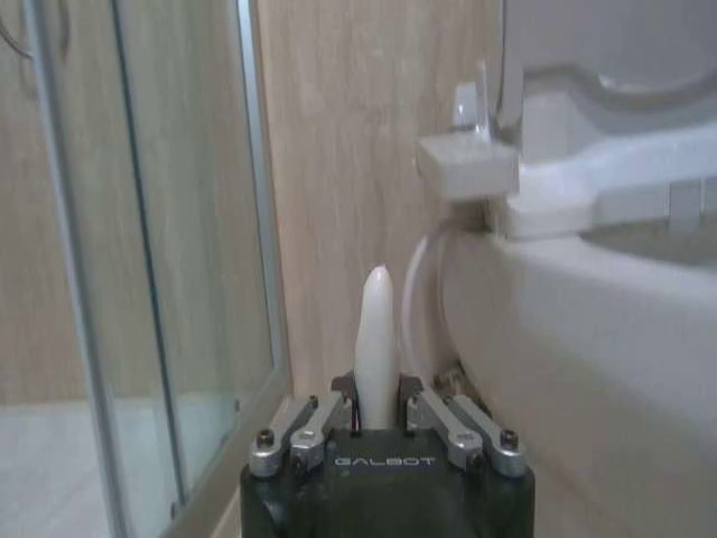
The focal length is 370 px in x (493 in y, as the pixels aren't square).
### In this picture, how far from the camera is the toilet brush @ (374,342)?
A) 0.349m B) 0.183m C) 0.666m D) 0.096m
B

### Need to know if point (149,406) is further from the camera than point (540,191).
A) Yes B) No
B

### camera to point (61,340) distance pls
A) 0.529m B) 0.791m
B

### Find the distance between point (370,201) and the camera.
A) 3.095m B) 0.719m C) 1.491m D) 6.424m
B

